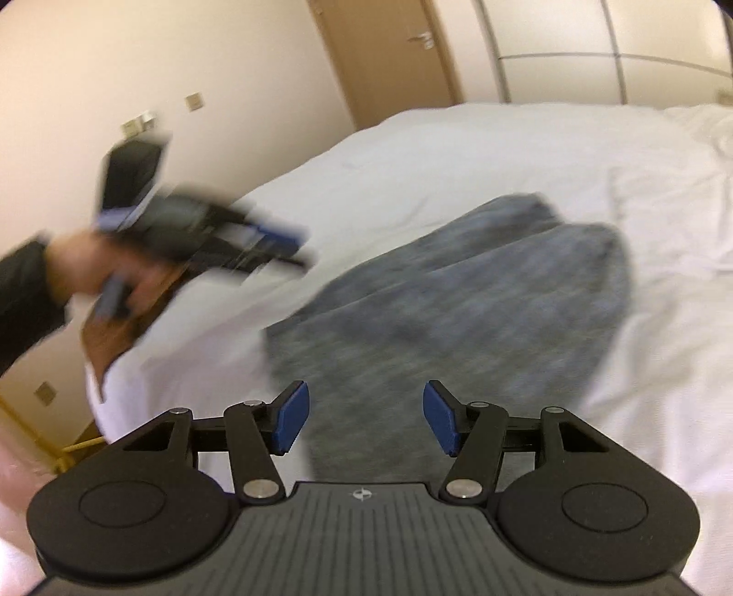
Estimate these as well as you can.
Q1. farther from camera: the spot at (126,97) or the wooden door at (390,55)?
A1. The wooden door at (390,55) is the more distant one.

Q2. As seen in the photo, which lies farther from the camera: the brown cloth at (114,330) or the spot at (401,84)?
A2. The spot at (401,84), it's more distant.

Q3. From the camera's point of view, which is nearer: the spot at (201,148) or the spot at (522,120)?
A3. Should be the spot at (522,120).

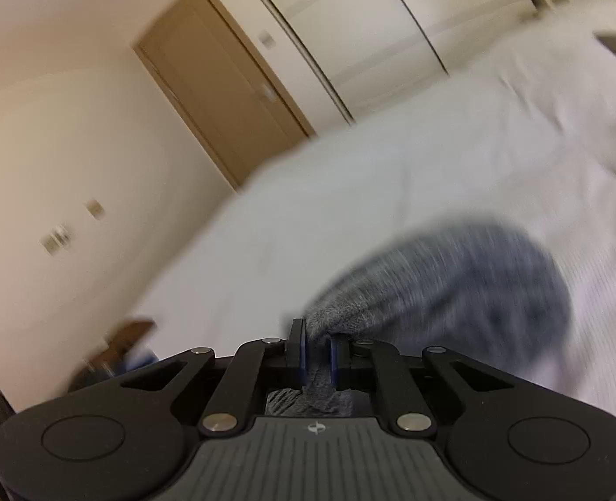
Q4. farther from camera: the white bed at (365,182) or the spot at (74,159)?
A4. The spot at (74,159) is the more distant one.

Q5. As seen in the photo, which lies farther from the camera: the spot at (192,40) or the spot at (69,369)?
A5. The spot at (192,40), it's more distant.

Q6. From the camera's point of view, which is nearer: the spot at (92,203) or the spot at (407,289)?
A6. Should be the spot at (407,289).

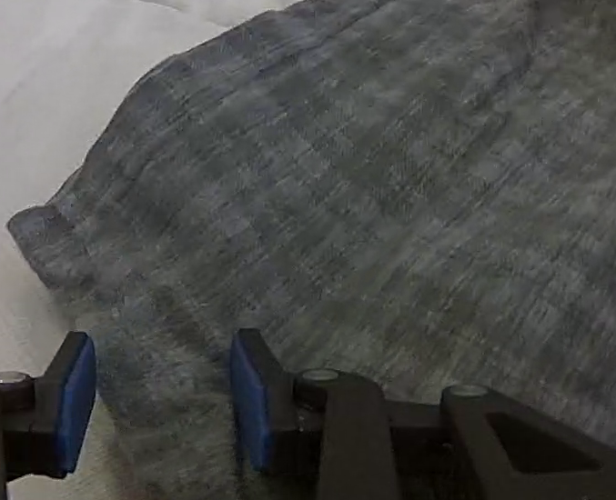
Q7. farther from camera: the spot at (250,175) or the spot at (85,8)?
A7. The spot at (85,8) is the more distant one.

Q8. As seen in the photo, which lies farther from the camera: the spot at (167,178) or the spot at (536,453)?
A8. The spot at (167,178), it's more distant.

Q9. From the camera's point of view, which is nearer: the spot at (568,494) or the spot at (19,395)?
A9. Should be the spot at (568,494).

